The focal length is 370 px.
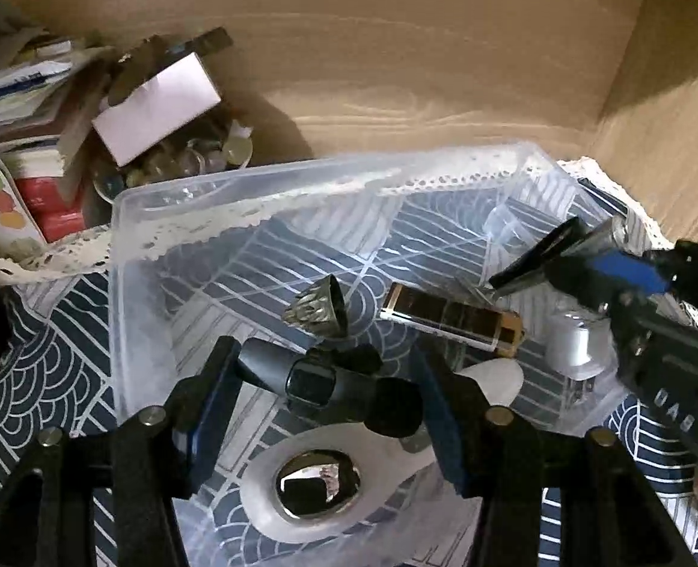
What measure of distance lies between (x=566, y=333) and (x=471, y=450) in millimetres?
137

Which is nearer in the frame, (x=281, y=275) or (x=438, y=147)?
(x=281, y=275)

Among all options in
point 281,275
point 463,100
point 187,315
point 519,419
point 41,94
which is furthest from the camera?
point 463,100

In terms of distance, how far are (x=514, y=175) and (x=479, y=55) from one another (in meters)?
0.119

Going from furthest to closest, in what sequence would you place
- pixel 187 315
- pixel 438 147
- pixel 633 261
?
pixel 438 147, pixel 187 315, pixel 633 261

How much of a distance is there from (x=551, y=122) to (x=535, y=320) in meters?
0.256

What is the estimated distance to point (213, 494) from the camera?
13.4cm

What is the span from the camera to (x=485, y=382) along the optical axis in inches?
6.62

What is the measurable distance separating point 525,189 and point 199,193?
0.695 feet

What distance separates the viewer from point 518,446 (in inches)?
2.68

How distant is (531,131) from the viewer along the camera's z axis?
0.345 metres

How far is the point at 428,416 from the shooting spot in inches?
3.82

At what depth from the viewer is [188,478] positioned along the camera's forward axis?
0.066 meters

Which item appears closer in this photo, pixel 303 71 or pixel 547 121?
pixel 303 71

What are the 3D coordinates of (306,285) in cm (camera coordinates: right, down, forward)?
(-2.4, 0.1, 21.1)

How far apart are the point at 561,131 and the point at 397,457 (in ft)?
1.303

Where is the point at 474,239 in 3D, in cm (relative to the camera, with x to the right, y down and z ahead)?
(9.2, -3.1, 25.9)

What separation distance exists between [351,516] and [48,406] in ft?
0.495

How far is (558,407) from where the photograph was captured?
184 millimetres

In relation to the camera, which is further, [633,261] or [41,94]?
[633,261]

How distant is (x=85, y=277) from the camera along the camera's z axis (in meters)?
0.171

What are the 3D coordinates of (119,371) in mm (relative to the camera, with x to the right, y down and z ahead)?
(-66, 27, 91)

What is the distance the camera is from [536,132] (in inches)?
13.64
